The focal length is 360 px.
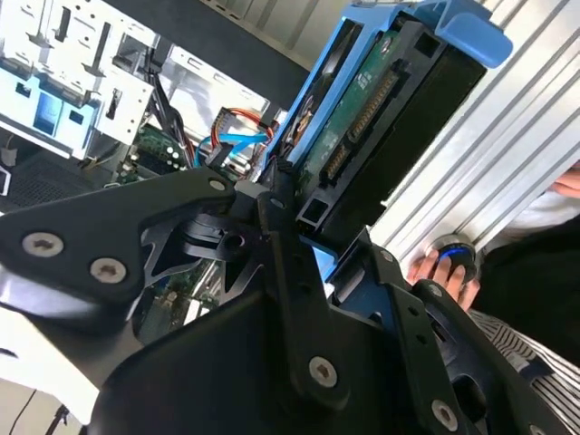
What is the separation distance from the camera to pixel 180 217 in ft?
0.306

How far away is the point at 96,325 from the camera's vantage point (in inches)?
2.49

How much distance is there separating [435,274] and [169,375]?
0.533 meters

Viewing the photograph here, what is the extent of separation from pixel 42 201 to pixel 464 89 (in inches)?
17.48

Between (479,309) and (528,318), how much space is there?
122 millimetres

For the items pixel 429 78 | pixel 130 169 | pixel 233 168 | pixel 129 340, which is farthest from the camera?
pixel 130 169

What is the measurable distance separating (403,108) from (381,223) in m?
0.462

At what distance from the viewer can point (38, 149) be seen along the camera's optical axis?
1.516 ft

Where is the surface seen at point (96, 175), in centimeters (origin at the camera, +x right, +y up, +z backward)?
(-25.9, 5.5, -48.3)

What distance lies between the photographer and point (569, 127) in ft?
1.528

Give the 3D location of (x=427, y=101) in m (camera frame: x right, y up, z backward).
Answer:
(0.040, 0.033, -0.103)

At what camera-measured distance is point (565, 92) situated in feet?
1.455

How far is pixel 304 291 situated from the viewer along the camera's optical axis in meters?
0.082

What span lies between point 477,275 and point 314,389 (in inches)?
22.90

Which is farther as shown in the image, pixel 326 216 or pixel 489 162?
pixel 489 162

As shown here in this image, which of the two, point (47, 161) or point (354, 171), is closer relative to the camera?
point (354, 171)

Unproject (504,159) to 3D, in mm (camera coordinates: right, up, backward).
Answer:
(298, 78, -492)

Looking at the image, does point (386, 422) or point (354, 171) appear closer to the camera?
point (386, 422)

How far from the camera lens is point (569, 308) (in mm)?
678

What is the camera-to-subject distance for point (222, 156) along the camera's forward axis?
30.2 cm

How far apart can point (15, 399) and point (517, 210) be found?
1.688 meters

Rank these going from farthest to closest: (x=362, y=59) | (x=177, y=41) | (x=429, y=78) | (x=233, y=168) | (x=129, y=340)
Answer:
(x=233, y=168)
(x=177, y=41)
(x=362, y=59)
(x=429, y=78)
(x=129, y=340)

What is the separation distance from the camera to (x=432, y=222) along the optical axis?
54.9cm
